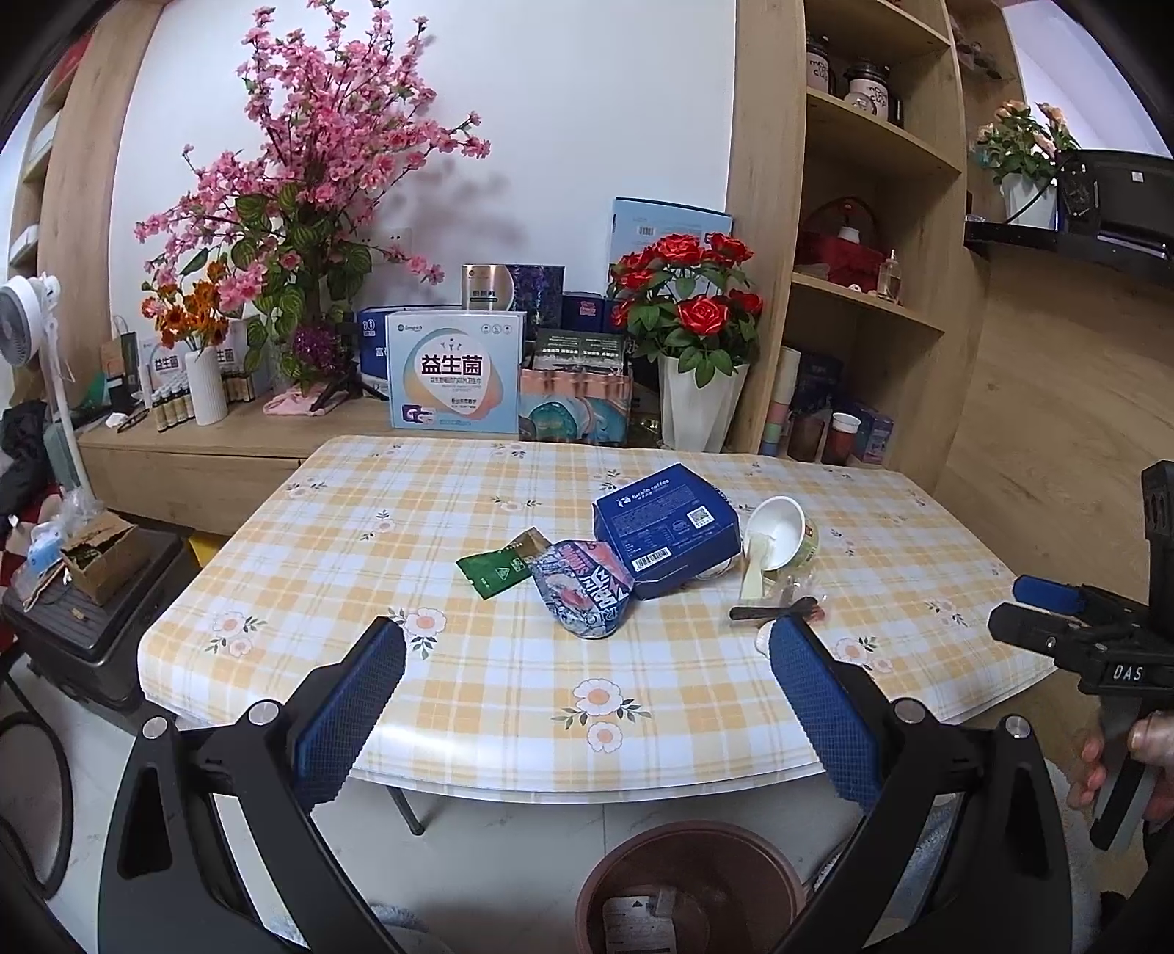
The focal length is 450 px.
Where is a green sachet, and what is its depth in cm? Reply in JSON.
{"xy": [495, 571], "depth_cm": 45.3}
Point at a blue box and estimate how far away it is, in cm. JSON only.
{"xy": [670, 525], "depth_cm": 47.1}
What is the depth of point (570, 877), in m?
0.529
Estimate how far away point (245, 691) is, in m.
0.278
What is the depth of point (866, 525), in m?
0.626
